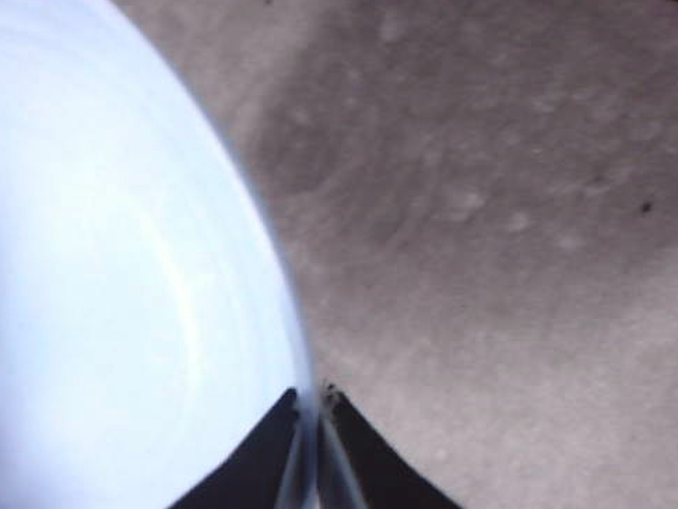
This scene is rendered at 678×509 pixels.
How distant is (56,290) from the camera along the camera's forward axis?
17.8 cm

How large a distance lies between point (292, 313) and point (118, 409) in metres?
0.080

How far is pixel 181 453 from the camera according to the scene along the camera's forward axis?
0.171 meters

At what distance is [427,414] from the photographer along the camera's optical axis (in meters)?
0.335

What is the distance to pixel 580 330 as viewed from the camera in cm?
30.6

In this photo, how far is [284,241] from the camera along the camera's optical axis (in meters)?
0.355

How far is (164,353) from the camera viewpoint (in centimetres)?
16.9

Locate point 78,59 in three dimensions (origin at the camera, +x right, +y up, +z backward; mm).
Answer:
(-61, 46, -150)

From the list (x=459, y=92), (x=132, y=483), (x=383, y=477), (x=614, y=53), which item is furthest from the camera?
(x=459, y=92)

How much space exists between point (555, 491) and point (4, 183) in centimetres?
28.1

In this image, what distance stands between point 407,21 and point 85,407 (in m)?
0.240

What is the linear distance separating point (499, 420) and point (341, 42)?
212 mm

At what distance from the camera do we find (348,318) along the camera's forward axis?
13.62 inches

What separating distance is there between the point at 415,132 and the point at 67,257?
201 mm

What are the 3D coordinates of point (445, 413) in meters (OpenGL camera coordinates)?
(0.056, -0.084, -0.331)

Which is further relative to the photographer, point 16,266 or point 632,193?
point 632,193

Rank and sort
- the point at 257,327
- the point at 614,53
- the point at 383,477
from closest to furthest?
the point at 383,477
the point at 257,327
the point at 614,53

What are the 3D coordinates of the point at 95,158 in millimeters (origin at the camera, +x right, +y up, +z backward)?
(-62, 24, -160)

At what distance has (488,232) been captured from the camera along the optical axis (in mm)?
318

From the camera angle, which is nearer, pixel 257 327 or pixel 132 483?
pixel 257 327

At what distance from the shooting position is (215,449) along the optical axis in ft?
0.540

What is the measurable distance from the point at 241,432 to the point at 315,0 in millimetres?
254

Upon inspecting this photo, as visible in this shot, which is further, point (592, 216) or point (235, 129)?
point (235, 129)
